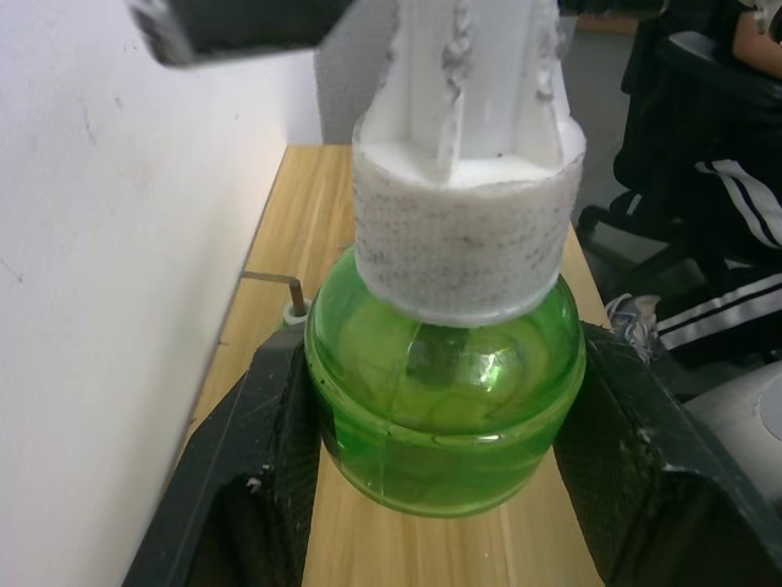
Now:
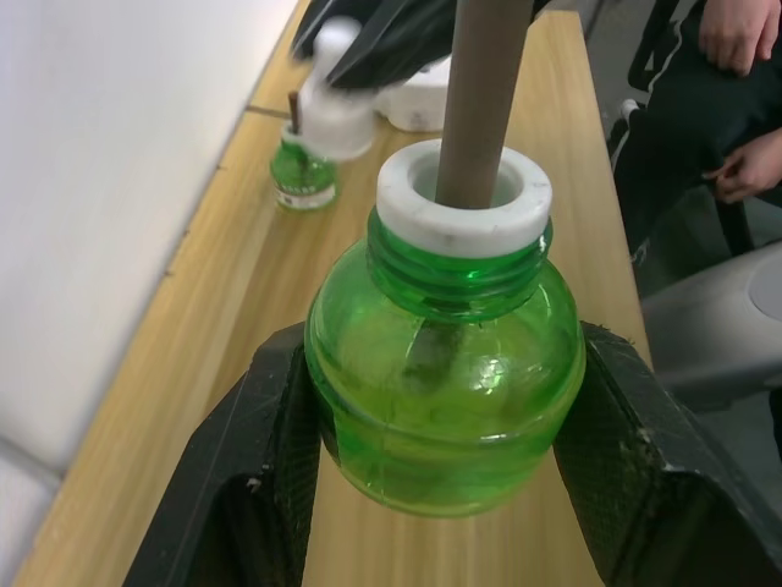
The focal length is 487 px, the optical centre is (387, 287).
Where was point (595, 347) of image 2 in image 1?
on the gripper
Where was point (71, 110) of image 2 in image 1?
[82, 350]
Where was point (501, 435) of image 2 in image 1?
on the gripper
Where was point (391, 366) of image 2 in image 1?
moved
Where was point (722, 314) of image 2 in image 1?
[739, 441]
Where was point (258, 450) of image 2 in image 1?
on the gripper
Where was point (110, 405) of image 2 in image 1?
out of view
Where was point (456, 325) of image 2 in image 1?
moved
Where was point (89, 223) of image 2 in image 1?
[97, 452]
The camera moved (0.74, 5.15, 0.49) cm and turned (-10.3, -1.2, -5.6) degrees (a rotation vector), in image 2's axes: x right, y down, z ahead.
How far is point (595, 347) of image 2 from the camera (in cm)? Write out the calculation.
In image 1: it moves with the camera, so can't triangulate
Depth by eye ≈ 7.5 cm
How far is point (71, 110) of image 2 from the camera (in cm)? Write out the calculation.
In image 1: (82, 350)
Lens distortion: small
Corrected for the turn = (82, 350) rotated by (10.3, 1.2, 5.6) degrees = (96, 233)
Disparity in y = 233 - 110 = 123 px
Pixels from centre = 233 - 287 = -54 px
Depth = (focal length · move down - pixels from centre · move ahead) / disparity = (487 · 5.15 - (-54) · 0.49) / 123 = (2508.05 - (-26.46)) / 123 = 2534.51 / 123 = 20.6 cm
